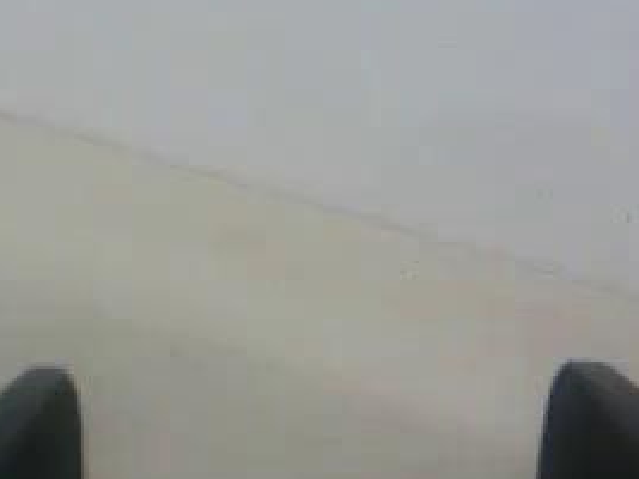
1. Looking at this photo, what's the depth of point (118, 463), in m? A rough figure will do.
It's roughly 0.46 m from the lens.
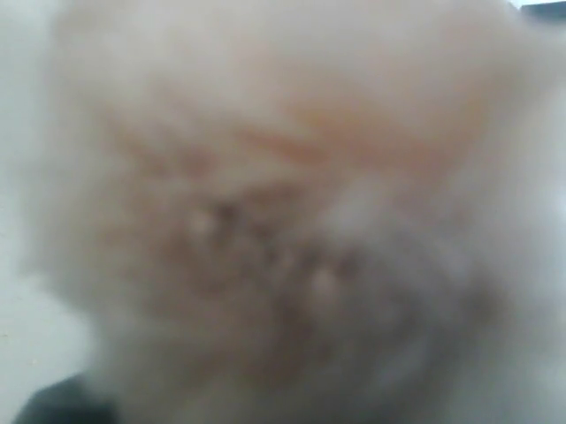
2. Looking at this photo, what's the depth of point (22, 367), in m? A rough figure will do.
It's roughly 0.21 m from the lens.
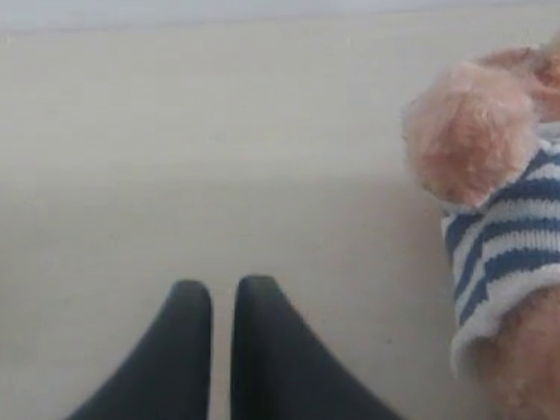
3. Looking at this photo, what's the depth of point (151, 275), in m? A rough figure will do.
It's roughly 0.40 m from the lens.
